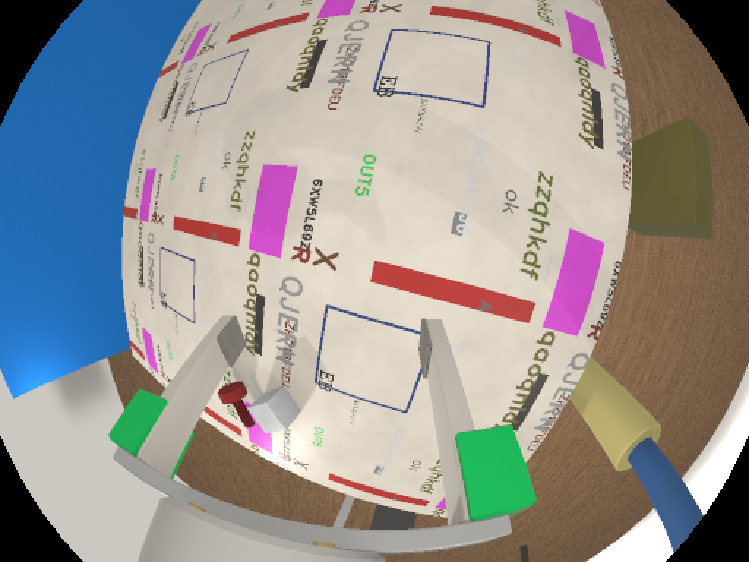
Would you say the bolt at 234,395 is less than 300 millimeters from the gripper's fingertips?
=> Yep
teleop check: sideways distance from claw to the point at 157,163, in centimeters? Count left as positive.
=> 33.4
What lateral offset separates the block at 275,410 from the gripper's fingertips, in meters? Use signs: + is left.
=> 0.081
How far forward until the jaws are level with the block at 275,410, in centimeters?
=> 4.4
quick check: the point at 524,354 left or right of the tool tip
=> right
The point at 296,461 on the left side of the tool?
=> Yep
